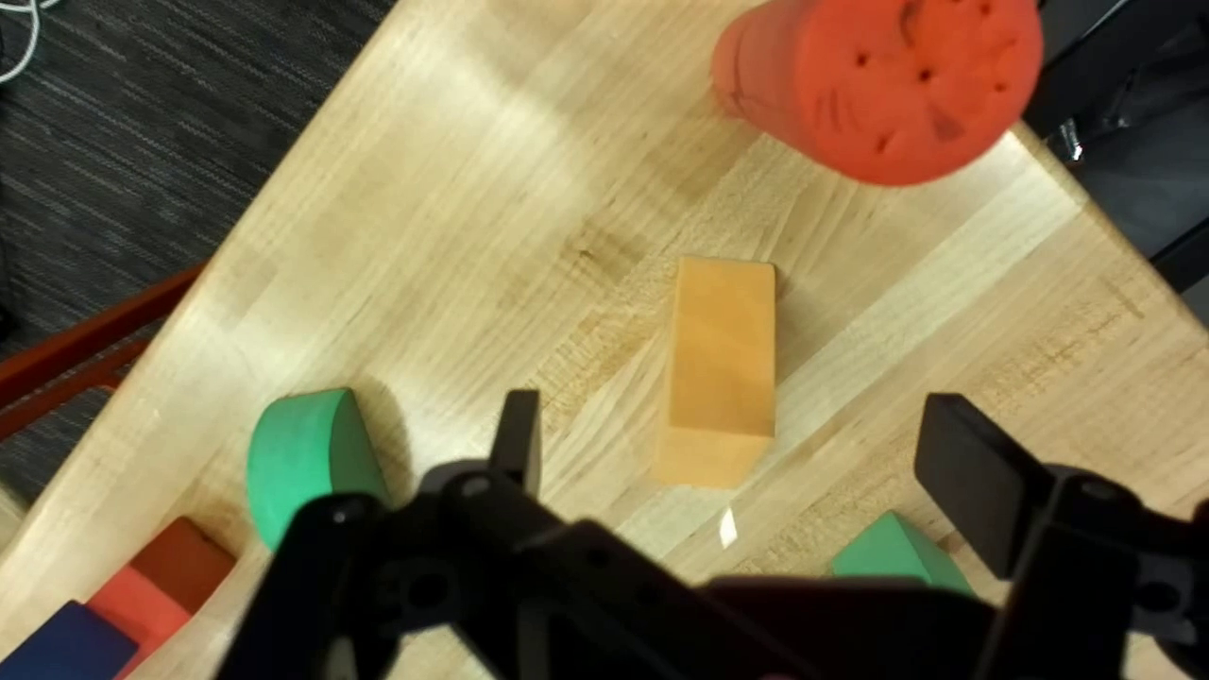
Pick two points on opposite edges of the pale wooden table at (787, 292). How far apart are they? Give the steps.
True size ≈ 41.2 cm
Endpoints: (142, 355), (1140, 258)
Apparent size = sqrt((1140 - 142)^2 + (355 - 258)^2) = 1003 px
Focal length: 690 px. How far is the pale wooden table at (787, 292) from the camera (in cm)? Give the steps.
Distance from the camera = focal length * true size / apparent size = 690 * 41.2 / 1003 = 28.3 cm
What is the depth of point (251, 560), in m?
0.34
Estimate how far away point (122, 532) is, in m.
0.34
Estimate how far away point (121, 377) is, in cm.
123.8
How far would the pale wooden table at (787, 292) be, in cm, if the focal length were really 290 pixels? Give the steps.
Distance from the camera = focal length * true size / apparent size = 290 * 41.2 / 1003 = 11.9 cm
